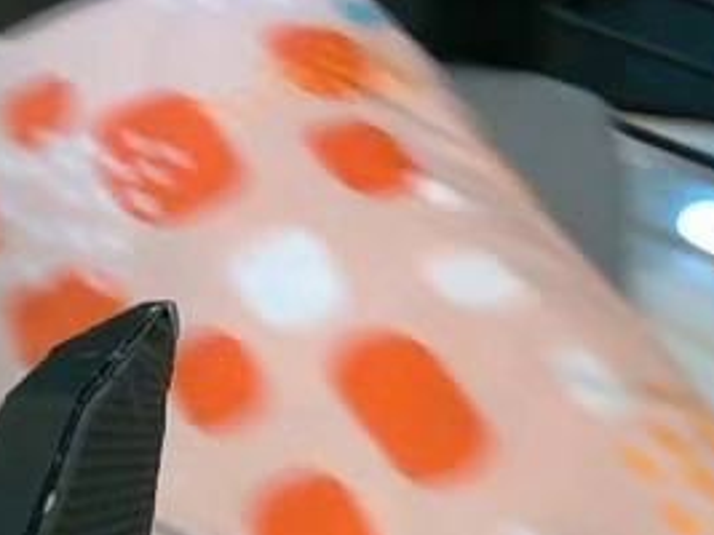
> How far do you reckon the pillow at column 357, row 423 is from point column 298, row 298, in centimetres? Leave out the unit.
5.9
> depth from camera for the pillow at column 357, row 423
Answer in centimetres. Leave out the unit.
39.7
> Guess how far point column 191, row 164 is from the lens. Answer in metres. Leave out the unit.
0.476
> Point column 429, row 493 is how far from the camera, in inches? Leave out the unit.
15.0
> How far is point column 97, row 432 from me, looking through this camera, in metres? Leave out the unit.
0.091
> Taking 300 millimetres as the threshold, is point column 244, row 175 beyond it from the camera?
yes
